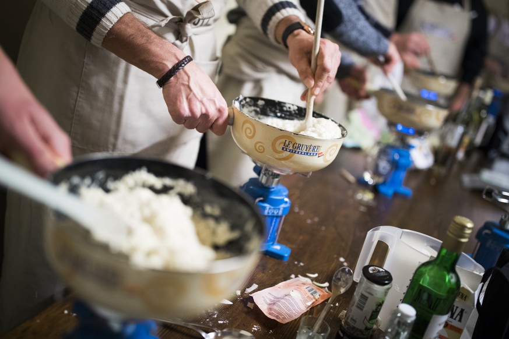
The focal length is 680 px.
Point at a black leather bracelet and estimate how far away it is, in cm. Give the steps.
Pixel: (173, 71)
Edge pixels: (157, 85), (190, 56)
Apparent size = sqrt((190 - 157)^2 + (85 - 56)^2) = 44 px
Real size ≈ 6.7 cm
Depth = focal length * real size / apparent size = 680 * 6.7 / 44 = 103.5 cm
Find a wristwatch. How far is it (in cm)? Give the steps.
Pixel: (295, 28)
Edge pixels: (281, 37), (309, 25)
Apparent size = sqrt((309 - 281)^2 + (37 - 25)^2) = 30 px
Real size ≈ 5.8 cm
Depth = focal length * real size / apparent size = 680 * 5.8 / 30 = 131.5 cm
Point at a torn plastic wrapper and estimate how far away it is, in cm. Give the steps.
Pixel: (289, 299)
Edge pixels: (257, 305), (330, 292)
Apparent size = sqrt((330 - 257)^2 + (305 - 292)^2) = 74 px
Real size ≈ 11.0 cm
Depth = focal length * real size / apparent size = 680 * 11.0 / 74 = 101.1 cm
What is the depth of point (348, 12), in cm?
154.7
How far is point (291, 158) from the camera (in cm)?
103.3
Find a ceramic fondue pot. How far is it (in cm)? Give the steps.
Pixel: (280, 140)
Edge pixels: (230, 114), (333, 159)
Apparent size = sqrt((333 - 230)^2 + (159 - 114)^2) = 112 px
Real size ≈ 17.1 cm
Depth = focal length * real size / apparent size = 680 * 17.1 / 112 = 103.8 cm
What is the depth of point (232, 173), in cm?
160.4
